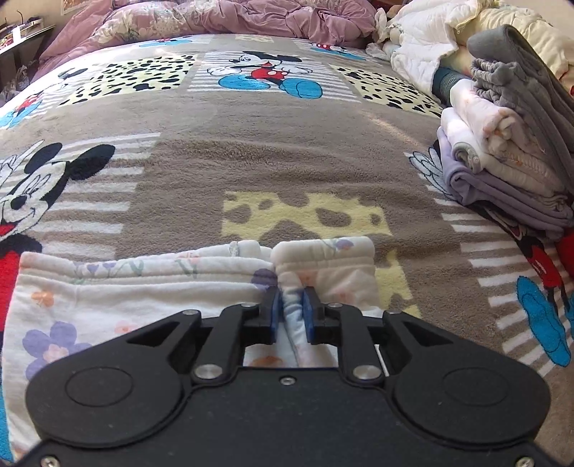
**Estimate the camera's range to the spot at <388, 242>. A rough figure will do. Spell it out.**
twenty-two centimetres

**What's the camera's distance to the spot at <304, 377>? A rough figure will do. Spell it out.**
six centimetres

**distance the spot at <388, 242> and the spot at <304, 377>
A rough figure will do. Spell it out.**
eighteen centimetres

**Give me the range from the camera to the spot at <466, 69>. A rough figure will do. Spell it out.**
fifty centimetres

